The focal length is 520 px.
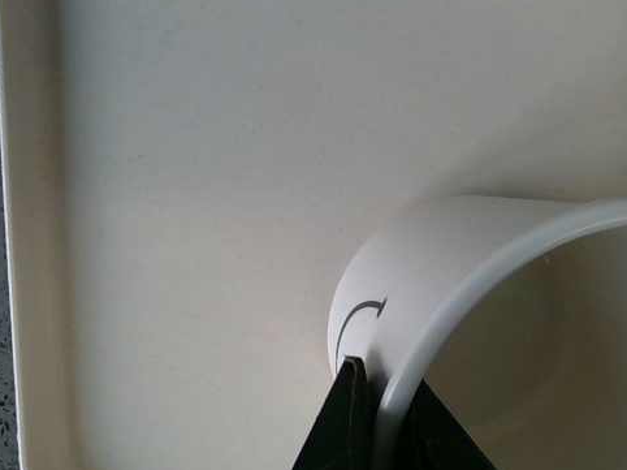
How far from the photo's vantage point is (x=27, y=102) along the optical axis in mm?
155

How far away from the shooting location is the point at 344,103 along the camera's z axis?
17.0cm

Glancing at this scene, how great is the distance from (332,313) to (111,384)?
7.5cm

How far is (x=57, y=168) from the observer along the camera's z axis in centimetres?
16.1

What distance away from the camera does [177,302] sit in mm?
167

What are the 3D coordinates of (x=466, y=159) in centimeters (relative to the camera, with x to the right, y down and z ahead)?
(5.1, -2.5, 17.4)

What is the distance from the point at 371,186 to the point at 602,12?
0.324 feet

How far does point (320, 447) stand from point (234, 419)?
108 mm

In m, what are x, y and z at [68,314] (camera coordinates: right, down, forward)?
(-0.077, 0.025, 0.163)

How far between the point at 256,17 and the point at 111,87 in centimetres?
5.0

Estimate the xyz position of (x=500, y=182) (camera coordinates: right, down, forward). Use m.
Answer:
(0.063, -0.017, 0.175)

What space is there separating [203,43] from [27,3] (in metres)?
0.050

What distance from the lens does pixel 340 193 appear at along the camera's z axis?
0.170m

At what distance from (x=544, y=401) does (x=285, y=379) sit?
84 mm

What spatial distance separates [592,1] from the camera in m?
0.176

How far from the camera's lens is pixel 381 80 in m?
0.170

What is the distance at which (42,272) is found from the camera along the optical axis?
0.158 m

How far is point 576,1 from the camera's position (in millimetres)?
175
